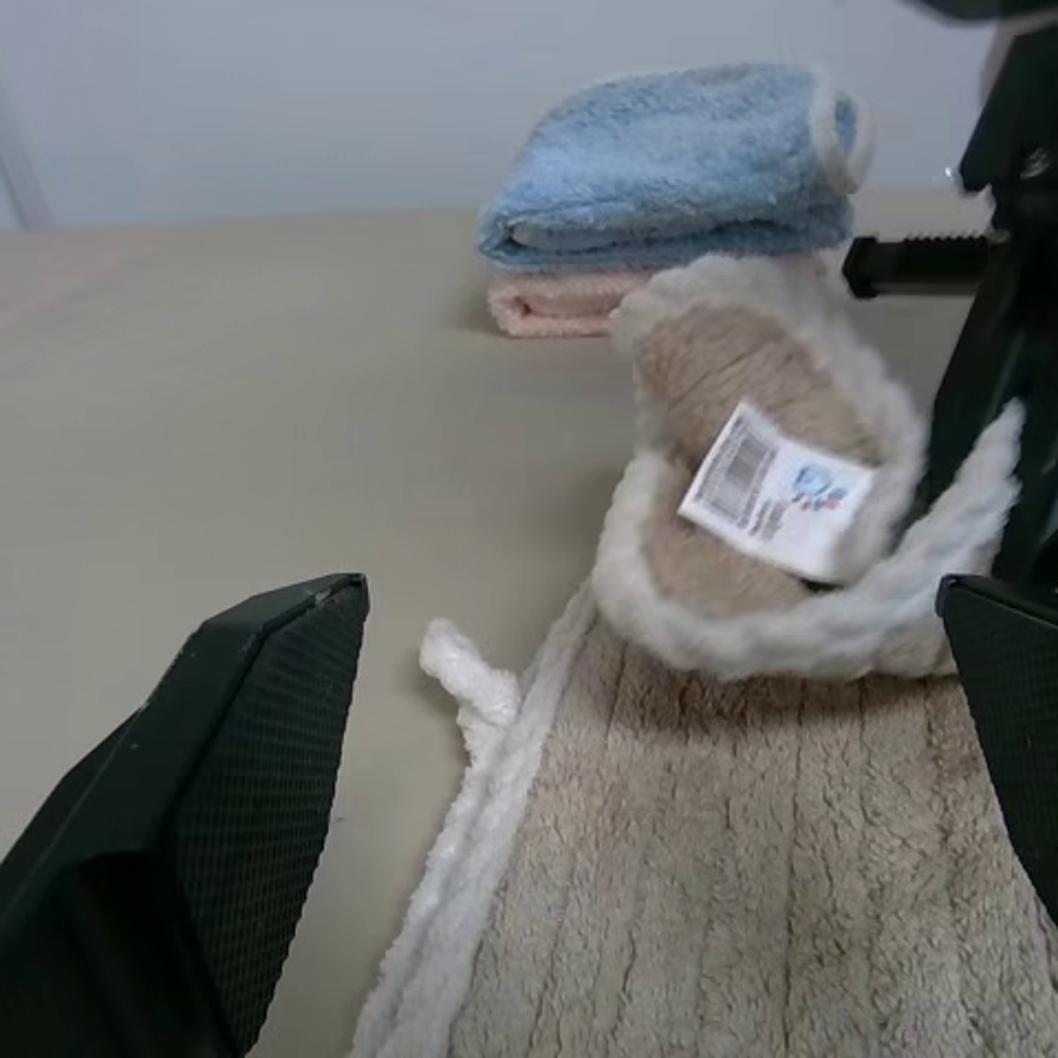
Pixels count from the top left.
When the blue towel and the label are compared by camera distance, the farther is the blue towel.
A gripper closing on the label needs an opening of about three centimetres.
